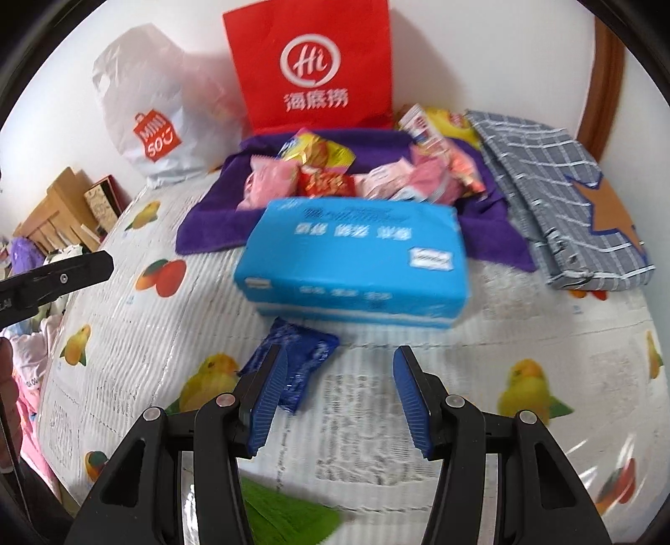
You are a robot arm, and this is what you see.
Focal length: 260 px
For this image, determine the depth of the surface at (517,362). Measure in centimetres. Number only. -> 16.1
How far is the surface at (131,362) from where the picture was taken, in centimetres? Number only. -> 18.5
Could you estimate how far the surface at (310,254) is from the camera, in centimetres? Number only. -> 16.4
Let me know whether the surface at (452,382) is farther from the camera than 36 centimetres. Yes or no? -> no
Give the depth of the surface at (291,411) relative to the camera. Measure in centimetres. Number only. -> 15.6
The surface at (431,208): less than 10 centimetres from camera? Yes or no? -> no
